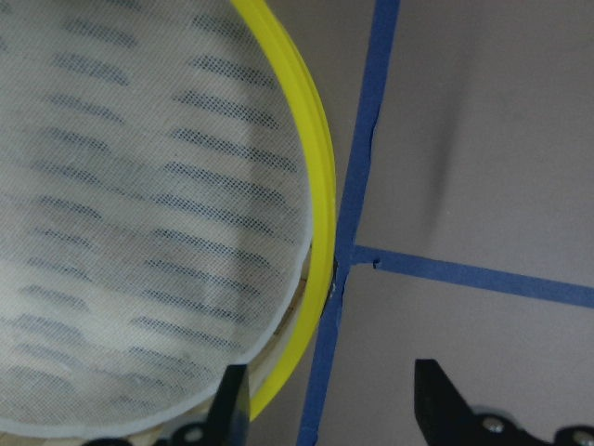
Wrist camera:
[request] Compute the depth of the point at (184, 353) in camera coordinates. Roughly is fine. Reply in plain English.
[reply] The point at (184, 353) sits about 8 inches away.
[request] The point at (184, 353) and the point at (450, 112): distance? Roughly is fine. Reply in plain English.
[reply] Around 6 inches, point to point.
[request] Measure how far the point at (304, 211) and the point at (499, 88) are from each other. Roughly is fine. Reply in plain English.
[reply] Roughly 4 inches.
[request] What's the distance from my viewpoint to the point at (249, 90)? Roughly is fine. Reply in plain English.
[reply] 6 inches, roughly.
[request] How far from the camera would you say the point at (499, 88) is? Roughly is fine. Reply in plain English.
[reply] Somewhere near 7 inches.
